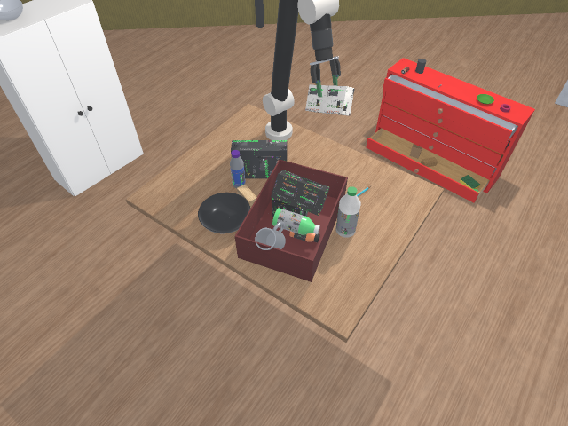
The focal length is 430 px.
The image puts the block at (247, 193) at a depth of 5.2 feet.
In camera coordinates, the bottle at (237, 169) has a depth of 5.2 feet.
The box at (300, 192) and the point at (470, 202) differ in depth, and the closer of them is the box at (300, 192).
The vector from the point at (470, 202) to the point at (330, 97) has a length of 5.2 feet.
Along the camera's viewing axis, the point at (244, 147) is 5.2 feet out.
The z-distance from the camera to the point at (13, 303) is 7.2 feet.
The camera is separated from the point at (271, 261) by 4.5 feet.
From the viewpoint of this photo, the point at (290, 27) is 4.7 feet away.
